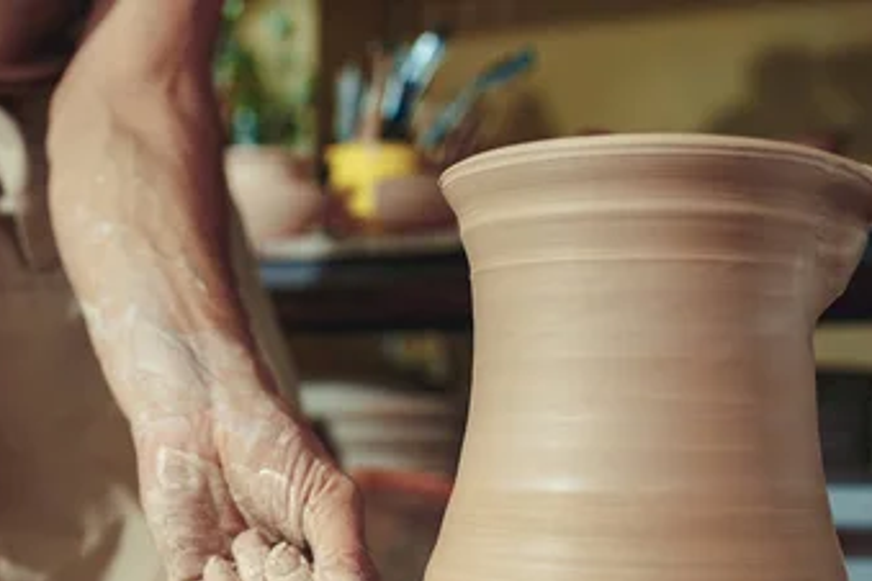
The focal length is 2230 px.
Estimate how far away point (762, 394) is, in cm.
80.1
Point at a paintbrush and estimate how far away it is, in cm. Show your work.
Position in the image: (412, 83)
Edges: (384, 137), (438, 29)
Span in the image = √((438 - 384)² + (137 - 29)²) = 121 px
True span ≈ 10.7 cm
Distance = focal length · true span / span in the image = 2230 · 10.7 / 121 = 197.2 cm
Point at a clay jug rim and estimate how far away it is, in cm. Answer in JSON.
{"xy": [688, 142], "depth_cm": 77.4}
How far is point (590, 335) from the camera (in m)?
0.80
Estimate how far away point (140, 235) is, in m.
1.04
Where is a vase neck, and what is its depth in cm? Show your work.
Position in the image: (646, 379)
Edges: (474, 371), (814, 386)
Span in the image = √((814 - 474)² + (386 - 371)²) = 340 px
True span ≈ 12.2 cm
Distance = focal length · true span / span in the image = 2230 · 12.2 / 340 = 80.0 cm
